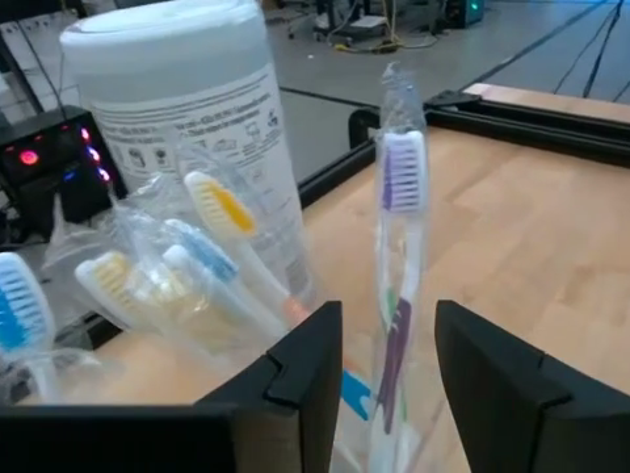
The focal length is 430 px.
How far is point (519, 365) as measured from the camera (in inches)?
2.66

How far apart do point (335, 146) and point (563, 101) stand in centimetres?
207.7

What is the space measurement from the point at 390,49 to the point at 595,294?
413.6 centimetres

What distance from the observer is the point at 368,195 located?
1.520ft

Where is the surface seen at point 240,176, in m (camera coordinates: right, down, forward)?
(-0.041, -0.034, 0.243)

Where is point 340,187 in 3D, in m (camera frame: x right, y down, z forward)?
(0.030, -0.056, 0.485)

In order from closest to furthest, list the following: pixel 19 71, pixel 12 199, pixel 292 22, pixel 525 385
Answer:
pixel 525 385
pixel 12 199
pixel 19 71
pixel 292 22

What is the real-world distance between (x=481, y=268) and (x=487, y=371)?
294mm

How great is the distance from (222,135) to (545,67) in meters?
3.621

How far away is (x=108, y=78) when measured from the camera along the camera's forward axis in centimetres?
21.1

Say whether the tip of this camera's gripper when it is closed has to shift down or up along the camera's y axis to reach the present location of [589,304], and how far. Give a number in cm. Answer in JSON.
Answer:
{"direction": "down", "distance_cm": 3.0}

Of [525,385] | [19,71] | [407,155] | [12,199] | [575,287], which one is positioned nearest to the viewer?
[525,385]

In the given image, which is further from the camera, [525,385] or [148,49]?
[148,49]

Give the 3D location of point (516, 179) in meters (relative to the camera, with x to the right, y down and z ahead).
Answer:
(0.219, -0.062, 0.446)

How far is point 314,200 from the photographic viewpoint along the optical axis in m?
0.468

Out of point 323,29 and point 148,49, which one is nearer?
point 148,49

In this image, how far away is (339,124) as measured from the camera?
288.8cm

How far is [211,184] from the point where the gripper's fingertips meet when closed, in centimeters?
8.2

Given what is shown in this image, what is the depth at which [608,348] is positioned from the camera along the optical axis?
266mm

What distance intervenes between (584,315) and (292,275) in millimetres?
213

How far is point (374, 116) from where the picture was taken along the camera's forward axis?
55.1cm

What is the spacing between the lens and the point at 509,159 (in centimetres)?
48.1

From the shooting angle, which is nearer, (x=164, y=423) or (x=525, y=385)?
(x=164, y=423)

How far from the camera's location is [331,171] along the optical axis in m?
0.484

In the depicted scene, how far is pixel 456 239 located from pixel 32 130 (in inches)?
89.57

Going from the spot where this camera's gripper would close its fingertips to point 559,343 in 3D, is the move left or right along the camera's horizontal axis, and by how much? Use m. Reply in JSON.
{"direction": "right", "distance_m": 0.148}

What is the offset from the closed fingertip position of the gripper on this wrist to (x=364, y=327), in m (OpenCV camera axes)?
(0.019, 0.048, 0.208)
